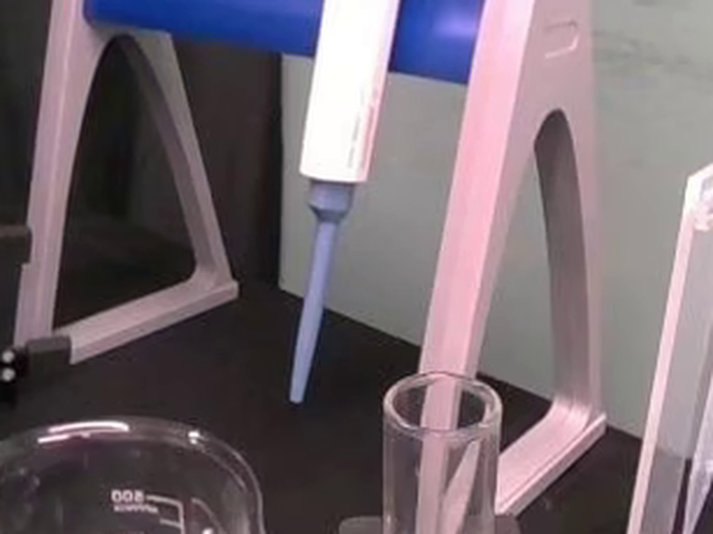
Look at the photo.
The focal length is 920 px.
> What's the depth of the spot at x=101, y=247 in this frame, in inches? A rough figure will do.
It's 29 inches away.
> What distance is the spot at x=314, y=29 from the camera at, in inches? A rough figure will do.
Estimated at 16 inches.
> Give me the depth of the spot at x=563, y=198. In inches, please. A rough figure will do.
The spot at x=563, y=198 sits about 16 inches away.
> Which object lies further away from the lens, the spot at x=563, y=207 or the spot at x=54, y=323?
It would be the spot at x=54, y=323.
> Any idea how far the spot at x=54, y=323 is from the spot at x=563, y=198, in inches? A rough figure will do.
It's about 15 inches.
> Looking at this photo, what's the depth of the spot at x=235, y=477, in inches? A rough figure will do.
11 inches or so.
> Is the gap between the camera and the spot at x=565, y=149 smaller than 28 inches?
Yep
